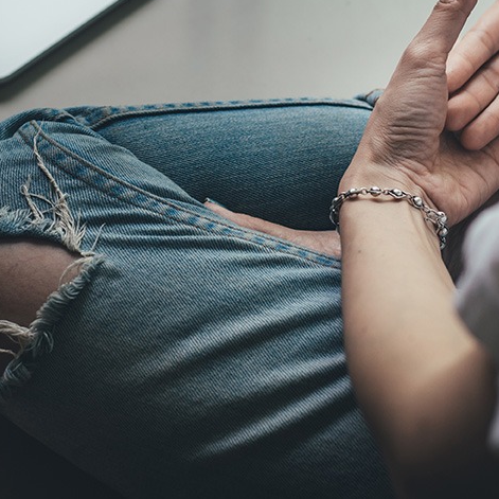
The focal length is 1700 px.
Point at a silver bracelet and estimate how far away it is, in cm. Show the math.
Position in the image: (395, 195)
Edge pixels: (337, 194), (445, 218)
Size in the image = sqrt((445 - 337)^2 + (218 - 194)^2) = 111 px
Physical size ≈ 5.8 cm
Depth = focal length * physical size / size in the image = 1700 * 5.8 / 111 = 88.8 cm
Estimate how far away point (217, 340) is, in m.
0.831
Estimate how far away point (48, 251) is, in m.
0.856
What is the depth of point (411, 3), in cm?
112.2
